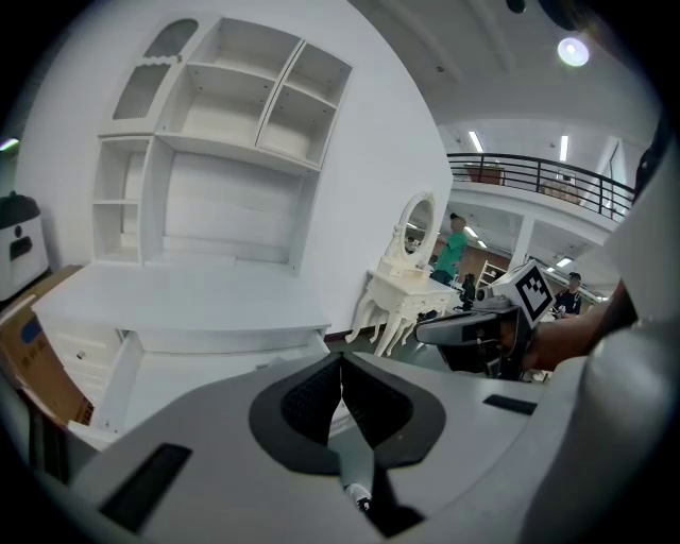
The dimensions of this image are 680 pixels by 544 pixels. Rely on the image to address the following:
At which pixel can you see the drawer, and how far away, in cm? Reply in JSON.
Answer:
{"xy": [201, 366], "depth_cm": 32.1}

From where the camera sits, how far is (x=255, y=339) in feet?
1.41

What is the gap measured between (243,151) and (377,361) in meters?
0.79

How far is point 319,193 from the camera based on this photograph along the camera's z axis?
0.91m

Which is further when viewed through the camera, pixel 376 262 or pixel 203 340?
pixel 376 262

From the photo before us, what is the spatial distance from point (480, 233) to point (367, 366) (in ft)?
20.52

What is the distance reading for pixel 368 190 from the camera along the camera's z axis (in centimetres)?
107.6

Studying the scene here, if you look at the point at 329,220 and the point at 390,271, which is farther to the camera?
the point at 390,271

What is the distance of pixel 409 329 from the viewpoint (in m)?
1.65

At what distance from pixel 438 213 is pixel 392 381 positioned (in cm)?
206.9

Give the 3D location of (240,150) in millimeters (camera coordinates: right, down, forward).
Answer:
(-393, -489, 491)

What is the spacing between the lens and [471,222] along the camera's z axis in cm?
406.0

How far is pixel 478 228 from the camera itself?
160.89 inches

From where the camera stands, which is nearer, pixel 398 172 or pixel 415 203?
pixel 398 172

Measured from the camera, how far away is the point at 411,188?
1.29 meters

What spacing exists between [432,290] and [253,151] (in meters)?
1.53

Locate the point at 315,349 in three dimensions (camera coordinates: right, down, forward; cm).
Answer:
(-7.9, 25.3, 49.6)

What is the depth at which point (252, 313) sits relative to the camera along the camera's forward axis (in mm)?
422
